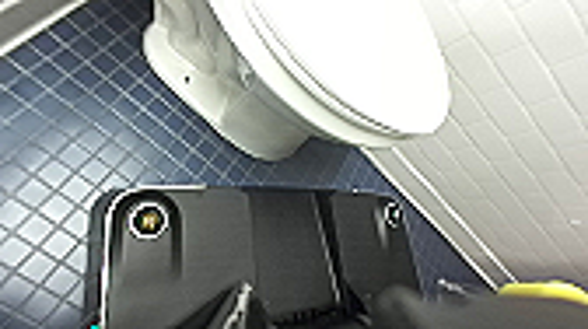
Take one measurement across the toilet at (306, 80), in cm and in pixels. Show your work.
True span ~ 66.7 cm
Edge pixels: (162, 80), (446, 80)
Span in pixels = 446 - 162 = 284 px
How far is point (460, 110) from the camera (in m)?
0.86
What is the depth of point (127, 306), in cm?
42.3
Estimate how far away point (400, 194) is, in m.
1.23
